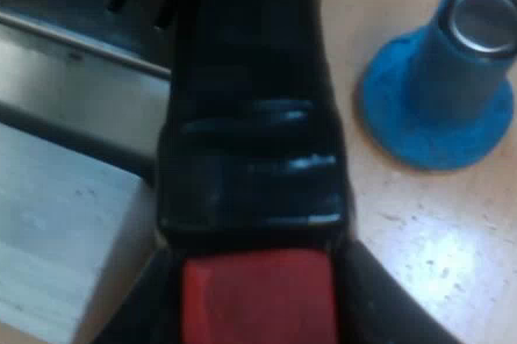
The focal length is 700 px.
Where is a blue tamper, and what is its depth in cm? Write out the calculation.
Position in the image: (436, 101)
Opposite edges: (412, 33), (507, 127)
Apparent span = √((507 − 412)² + (127 − 33)²) = 134 px
Real span ≈ 4.4 cm
Distance = focal length × real span / apparent span = 700 × 4.4 / 134 = 23.0 cm
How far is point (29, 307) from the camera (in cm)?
19.1
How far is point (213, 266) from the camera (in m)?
0.092
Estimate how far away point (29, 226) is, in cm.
19.8
